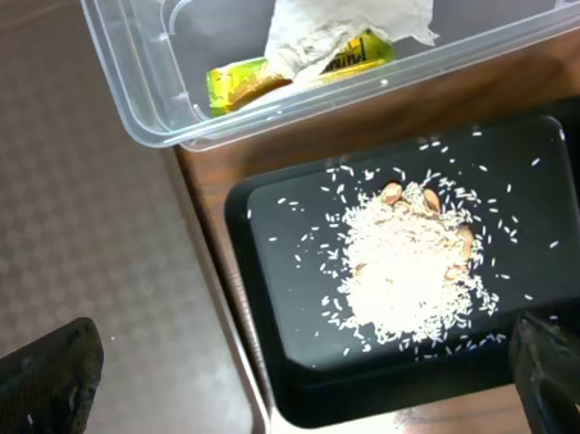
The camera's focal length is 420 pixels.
I'm aiming for the wrapper near (250,82): left or right from here?
1. right
2. left
2

How do I reposition the tool tip sideways and up or down so it's aimed at the paper near (338,19)?
1. right by 1.1 inches and down by 2.6 inches
2. right by 1.1 inches and up by 2.6 inches
3. left by 1.1 inches and up by 2.6 inches
4. left by 1.1 inches and down by 2.6 inches
2

you need to point at the wrapper near (250,82) - up or down in your camera picture?
1. down
2. up
2

